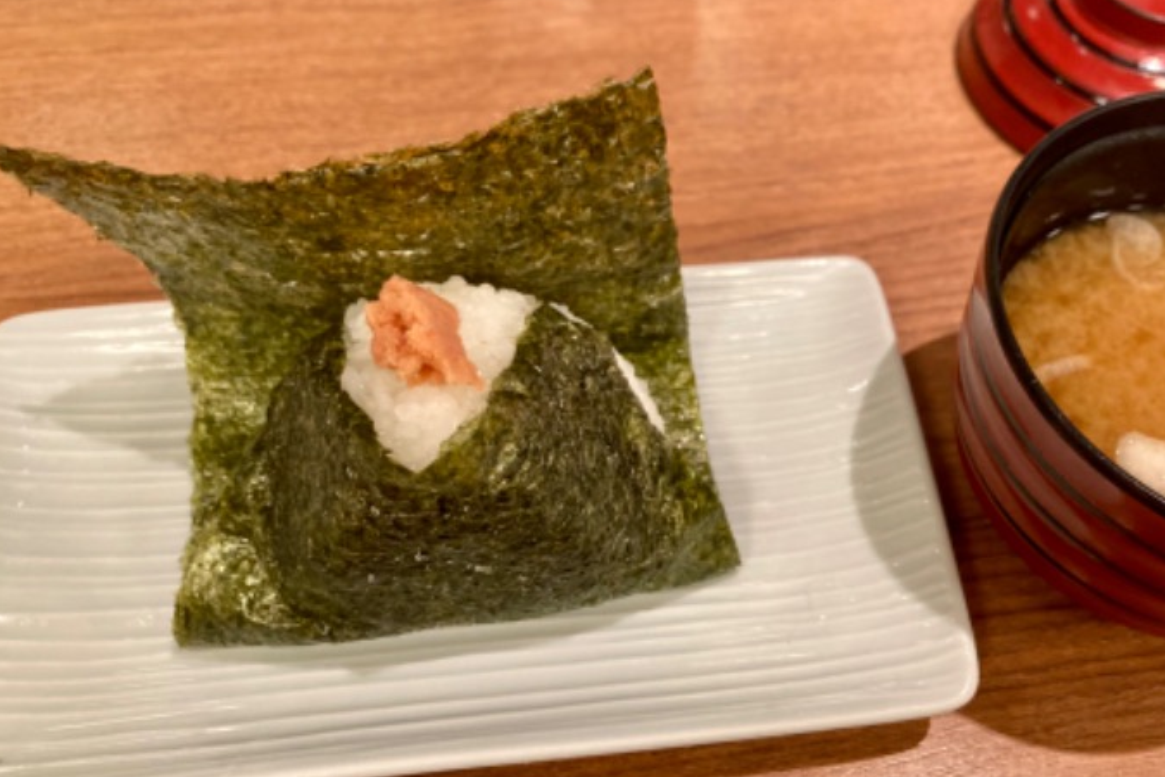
How distant is the rice ball wrapped in nori at pixel (470,501) from the stacked bowl lid at pixel (1122,23)? Tell me briefly. approx 22.3 centimeters
Width across the pink fish roe topping, please. Tell me briefly. Approximately 1.8 centimeters.
Along its longest axis, how long is the pink fish roe topping? Tell me briefly. Best guess, 2.6 centimeters.
